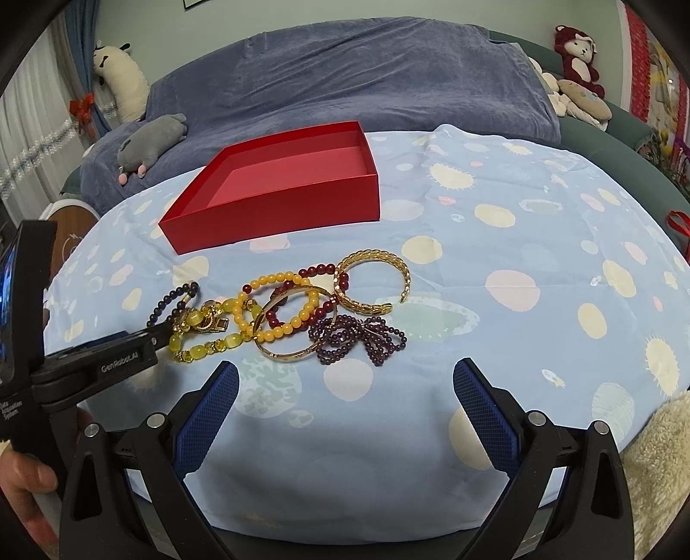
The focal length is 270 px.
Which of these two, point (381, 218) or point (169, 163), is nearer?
point (381, 218)

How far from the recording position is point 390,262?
0.216 meters

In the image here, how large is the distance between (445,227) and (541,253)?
10.1cm

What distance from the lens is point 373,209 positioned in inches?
9.69

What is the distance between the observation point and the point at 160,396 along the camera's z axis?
0.156m

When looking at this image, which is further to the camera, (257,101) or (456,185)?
(257,101)

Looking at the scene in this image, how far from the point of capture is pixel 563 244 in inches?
8.11

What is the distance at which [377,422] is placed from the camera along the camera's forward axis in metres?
0.135

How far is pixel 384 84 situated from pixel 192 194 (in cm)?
109.9

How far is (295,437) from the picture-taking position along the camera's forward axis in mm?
134

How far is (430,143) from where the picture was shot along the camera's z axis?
368mm

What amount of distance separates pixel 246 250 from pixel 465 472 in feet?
0.851

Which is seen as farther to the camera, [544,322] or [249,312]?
[249,312]

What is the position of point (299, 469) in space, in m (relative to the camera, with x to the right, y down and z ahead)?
(-0.026, 0.098, 0.121)

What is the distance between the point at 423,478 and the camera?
0.110 meters

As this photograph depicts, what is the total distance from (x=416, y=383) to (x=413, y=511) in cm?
7.6

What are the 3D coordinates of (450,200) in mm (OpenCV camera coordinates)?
(115, -99, 270)
